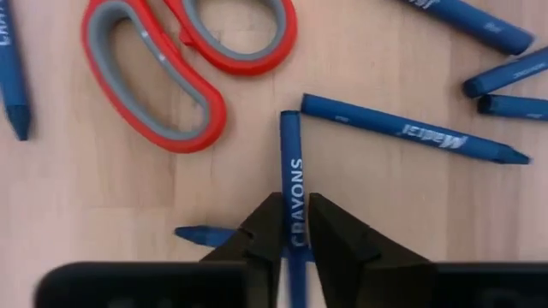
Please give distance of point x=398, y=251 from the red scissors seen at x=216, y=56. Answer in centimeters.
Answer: 8.8cm
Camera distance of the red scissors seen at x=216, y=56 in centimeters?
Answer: 10.5cm
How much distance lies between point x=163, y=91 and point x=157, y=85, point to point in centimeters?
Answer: 0.3cm
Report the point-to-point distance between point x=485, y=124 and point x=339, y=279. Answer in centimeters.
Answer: 8.5cm
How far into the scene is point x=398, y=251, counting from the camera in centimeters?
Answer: 6.2cm
